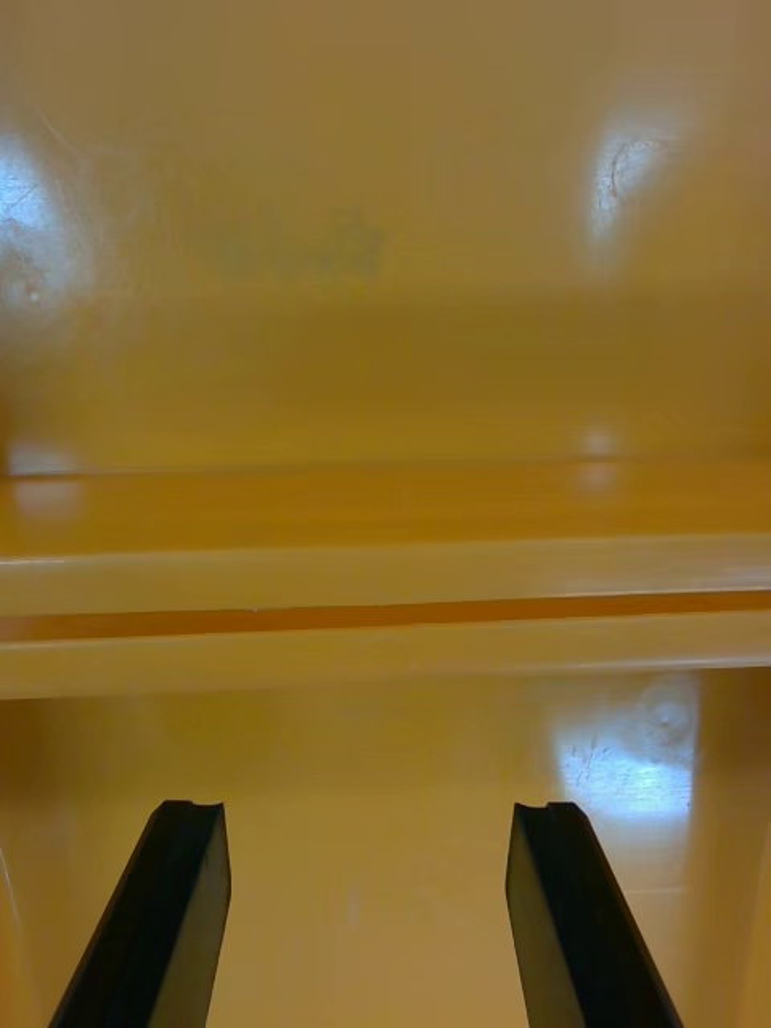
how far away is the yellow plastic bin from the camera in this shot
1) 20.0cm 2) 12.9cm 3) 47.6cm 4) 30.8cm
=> 1
